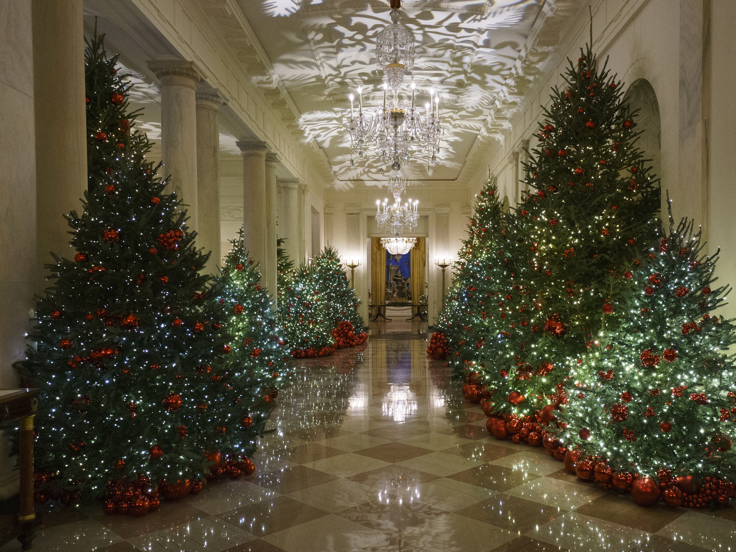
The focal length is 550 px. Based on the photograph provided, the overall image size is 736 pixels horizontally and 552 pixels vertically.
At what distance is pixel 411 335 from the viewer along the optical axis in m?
17.0

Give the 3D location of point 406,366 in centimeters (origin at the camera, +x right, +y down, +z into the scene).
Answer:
(75, 177, 1072)

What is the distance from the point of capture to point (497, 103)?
1104 centimetres

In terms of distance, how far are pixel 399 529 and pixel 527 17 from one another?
22.8ft

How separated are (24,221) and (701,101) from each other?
5335 mm

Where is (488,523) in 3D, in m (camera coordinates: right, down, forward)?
(0.80, 1.63, 3.57)

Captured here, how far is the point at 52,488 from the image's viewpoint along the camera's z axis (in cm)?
391

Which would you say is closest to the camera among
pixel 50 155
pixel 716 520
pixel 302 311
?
pixel 716 520

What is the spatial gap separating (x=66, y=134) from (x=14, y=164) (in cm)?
53

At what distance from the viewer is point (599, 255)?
516 cm

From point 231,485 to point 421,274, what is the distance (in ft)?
77.9

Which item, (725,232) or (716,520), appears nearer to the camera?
(716,520)

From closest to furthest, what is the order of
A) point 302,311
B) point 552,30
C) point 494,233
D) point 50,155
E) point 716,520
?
1. point 716,520
2. point 50,155
3. point 494,233
4. point 552,30
5. point 302,311

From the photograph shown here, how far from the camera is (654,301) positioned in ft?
13.1

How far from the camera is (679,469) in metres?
3.80

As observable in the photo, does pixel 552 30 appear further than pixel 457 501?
Yes

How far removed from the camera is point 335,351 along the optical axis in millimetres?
13008

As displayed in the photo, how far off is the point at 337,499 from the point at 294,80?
26.4 ft

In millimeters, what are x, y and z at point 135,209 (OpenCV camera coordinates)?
(-1703, -490, 4077)

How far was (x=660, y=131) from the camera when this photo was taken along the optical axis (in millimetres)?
5634

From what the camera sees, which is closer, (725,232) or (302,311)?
(725,232)

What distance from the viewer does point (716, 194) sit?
14.3 ft

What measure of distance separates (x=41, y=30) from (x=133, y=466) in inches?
131
